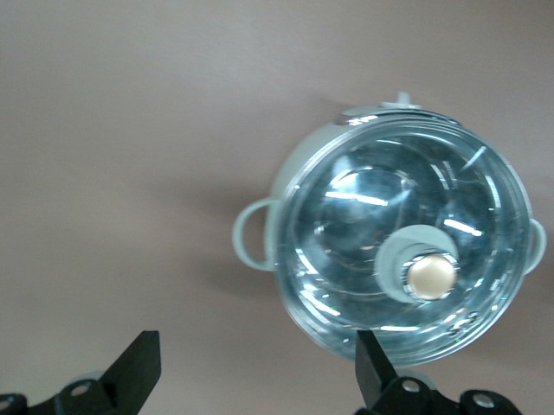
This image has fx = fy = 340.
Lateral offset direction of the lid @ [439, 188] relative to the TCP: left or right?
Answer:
Right
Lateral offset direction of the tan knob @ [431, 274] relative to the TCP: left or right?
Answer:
Right
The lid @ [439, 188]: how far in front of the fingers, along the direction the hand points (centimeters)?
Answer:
20 centimeters
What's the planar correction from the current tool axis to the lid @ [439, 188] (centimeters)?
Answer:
18 centimeters to the right and 7 centimeters up
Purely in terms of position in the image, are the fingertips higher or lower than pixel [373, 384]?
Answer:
Higher
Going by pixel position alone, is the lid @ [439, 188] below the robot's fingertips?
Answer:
No
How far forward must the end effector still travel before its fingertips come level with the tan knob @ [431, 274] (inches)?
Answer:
4 inches
